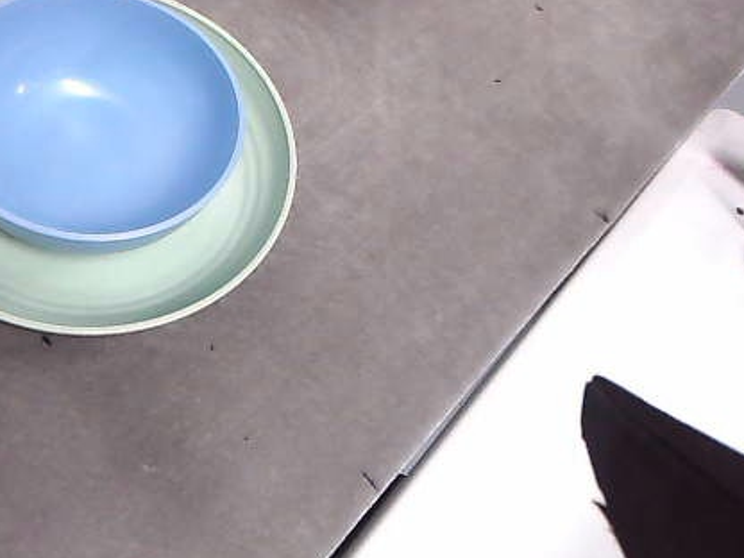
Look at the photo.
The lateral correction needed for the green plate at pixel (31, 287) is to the left.
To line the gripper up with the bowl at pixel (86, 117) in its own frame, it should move 10.1 centimetres left and 2.9 centimetres down.
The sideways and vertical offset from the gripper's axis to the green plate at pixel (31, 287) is 11.4 centimetres left and 8.9 centimetres down.
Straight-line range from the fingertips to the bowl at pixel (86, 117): 31.4 centimetres.
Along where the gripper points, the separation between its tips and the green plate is 22.2 centimetres.
